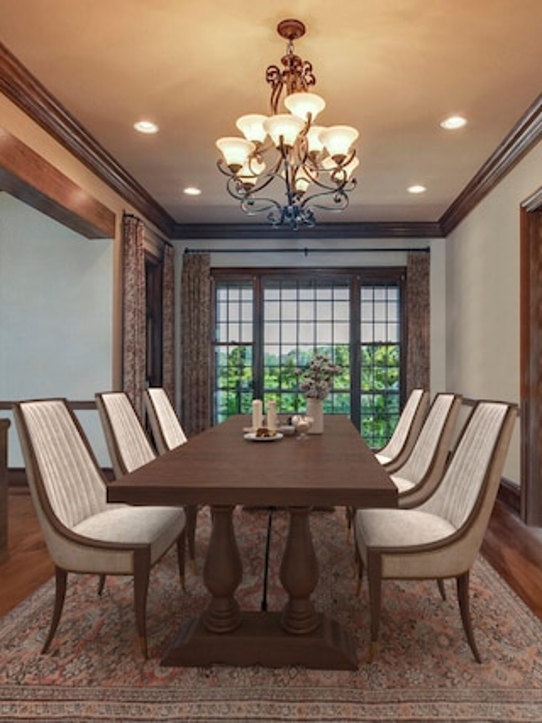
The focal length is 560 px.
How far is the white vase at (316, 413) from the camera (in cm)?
327.1
